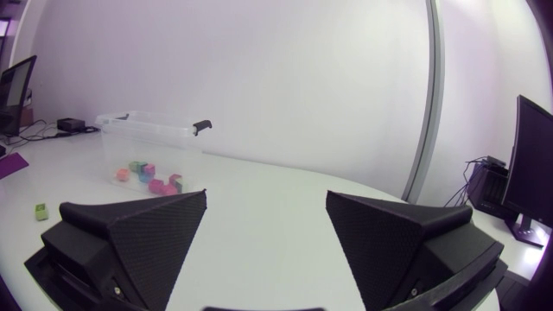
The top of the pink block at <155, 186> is 2 in above the table.
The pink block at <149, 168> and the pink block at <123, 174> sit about 4 in from each other.
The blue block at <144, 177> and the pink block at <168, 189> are 3 in apart.
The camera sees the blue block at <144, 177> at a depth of 15 in.
